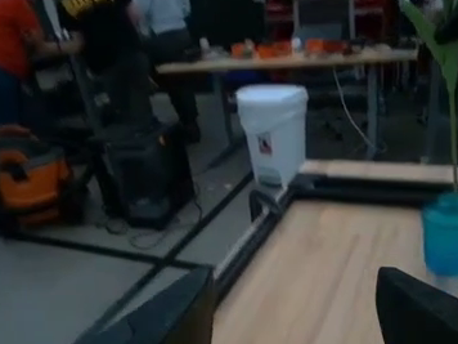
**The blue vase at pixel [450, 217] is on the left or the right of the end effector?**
Right.

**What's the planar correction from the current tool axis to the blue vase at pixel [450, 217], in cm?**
Go 20.5 cm right and 10.9 cm down.

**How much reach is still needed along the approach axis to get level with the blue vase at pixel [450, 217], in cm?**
35.6 cm ahead.

